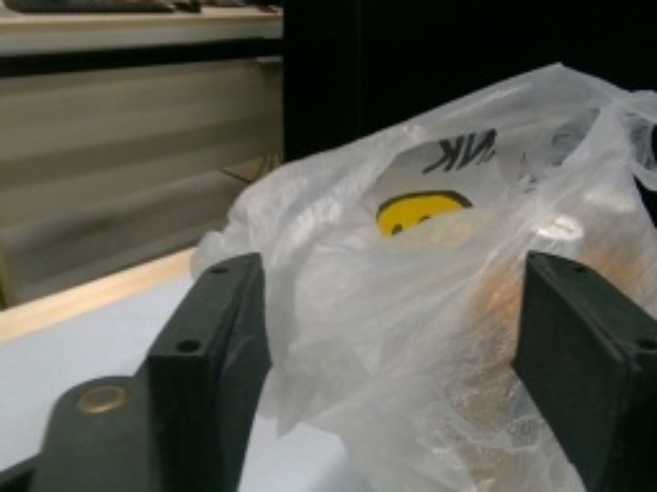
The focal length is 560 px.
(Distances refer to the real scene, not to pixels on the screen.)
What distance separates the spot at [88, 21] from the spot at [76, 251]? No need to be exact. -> approx 0.8 meters
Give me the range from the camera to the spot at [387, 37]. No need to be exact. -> Looks like 1.7 meters.
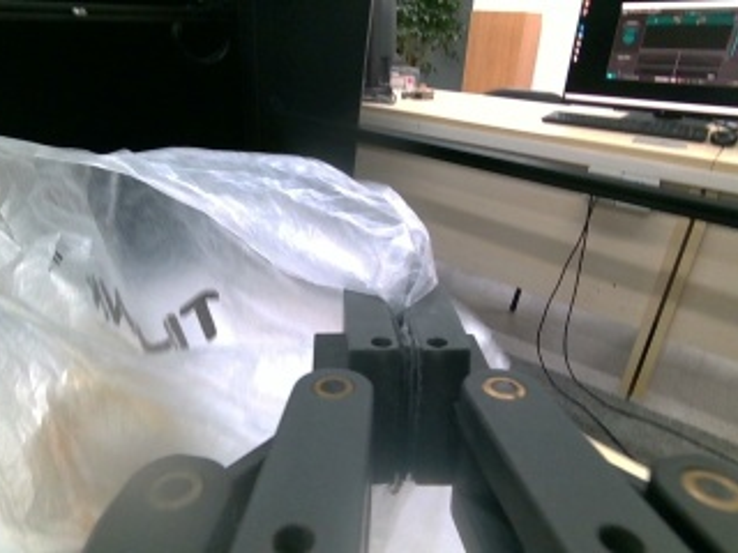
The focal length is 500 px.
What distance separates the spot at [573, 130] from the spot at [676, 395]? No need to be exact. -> approx 0.9 meters
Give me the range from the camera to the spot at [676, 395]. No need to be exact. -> Looks like 1.6 meters.
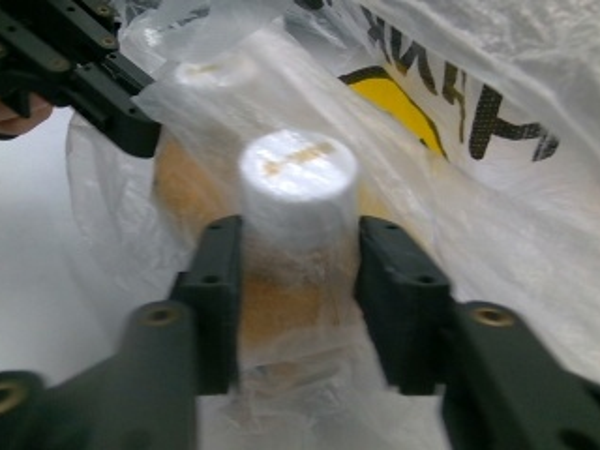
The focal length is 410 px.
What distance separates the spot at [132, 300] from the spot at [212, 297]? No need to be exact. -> approx 0.2 meters
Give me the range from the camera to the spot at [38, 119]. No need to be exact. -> Looks like 0.2 meters.
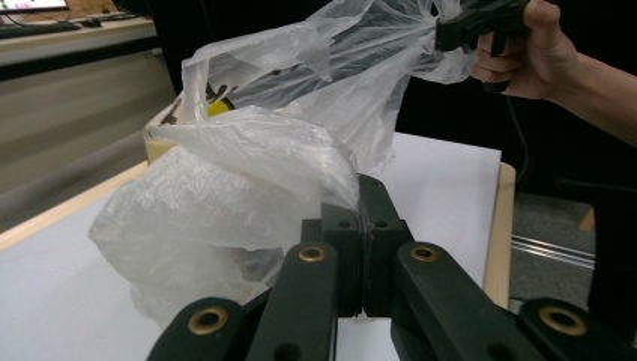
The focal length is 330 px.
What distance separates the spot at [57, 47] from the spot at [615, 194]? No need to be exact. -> approx 1.8 meters
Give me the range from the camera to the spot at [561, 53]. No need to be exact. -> Looks like 0.3 meters.
